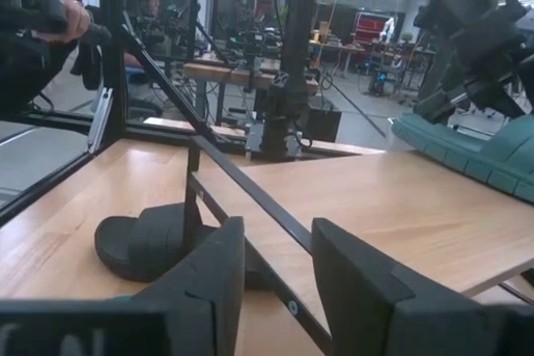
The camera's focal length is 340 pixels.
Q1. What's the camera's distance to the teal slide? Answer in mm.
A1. Approximately 332mm

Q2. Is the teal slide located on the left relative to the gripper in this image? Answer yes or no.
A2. No

